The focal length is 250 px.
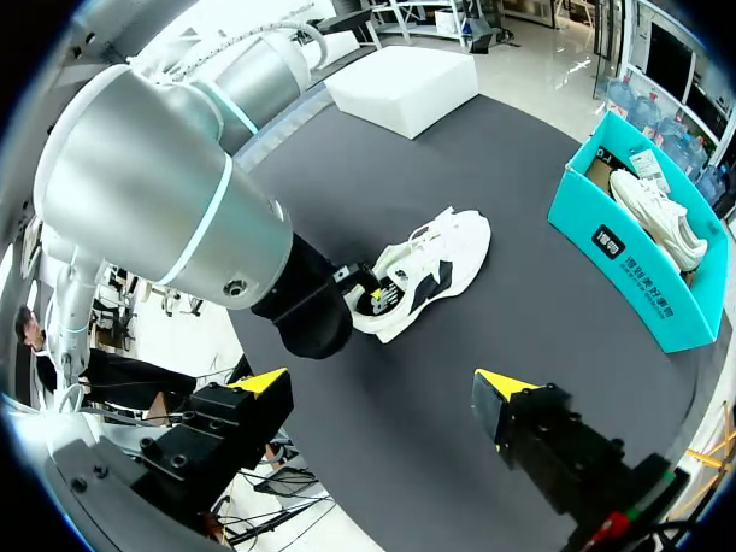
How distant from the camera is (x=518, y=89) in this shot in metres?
0.519

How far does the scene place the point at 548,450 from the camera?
0.042 metres

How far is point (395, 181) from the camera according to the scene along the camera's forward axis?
1.824ft

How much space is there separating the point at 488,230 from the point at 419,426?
0.351 metres

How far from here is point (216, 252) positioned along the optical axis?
124mm

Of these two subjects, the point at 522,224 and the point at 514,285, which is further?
the point at 522,224

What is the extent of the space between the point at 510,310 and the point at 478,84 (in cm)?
71.9

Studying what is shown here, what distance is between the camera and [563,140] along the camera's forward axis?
430mm

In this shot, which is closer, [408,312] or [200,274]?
[200,274]

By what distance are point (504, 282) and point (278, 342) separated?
0.473 meters

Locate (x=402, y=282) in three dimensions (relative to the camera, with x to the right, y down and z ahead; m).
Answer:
(0.054, 0.010, 0.388)

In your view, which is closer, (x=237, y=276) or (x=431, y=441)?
(x=237, y=276)

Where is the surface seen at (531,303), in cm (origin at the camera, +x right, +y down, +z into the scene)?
(27.7, 4.5, 36.3)

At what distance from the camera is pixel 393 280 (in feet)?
1.302

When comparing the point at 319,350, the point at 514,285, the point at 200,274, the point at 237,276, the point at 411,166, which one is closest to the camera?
the point at 200,274

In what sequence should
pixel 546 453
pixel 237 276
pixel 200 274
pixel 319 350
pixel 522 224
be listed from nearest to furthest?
pixel 546 453, pixel 200 274, pixel 237 276, pixel 319 350, pixel 522 224

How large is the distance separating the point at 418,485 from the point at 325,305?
0.369m

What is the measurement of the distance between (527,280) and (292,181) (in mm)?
671

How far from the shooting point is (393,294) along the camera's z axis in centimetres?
41.9

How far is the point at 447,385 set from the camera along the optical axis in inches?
14.67

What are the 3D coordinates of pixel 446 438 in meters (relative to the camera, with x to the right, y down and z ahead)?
(0.125, 0.267, 0.339)

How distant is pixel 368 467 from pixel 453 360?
0.828 ft

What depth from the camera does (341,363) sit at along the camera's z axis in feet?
1.491
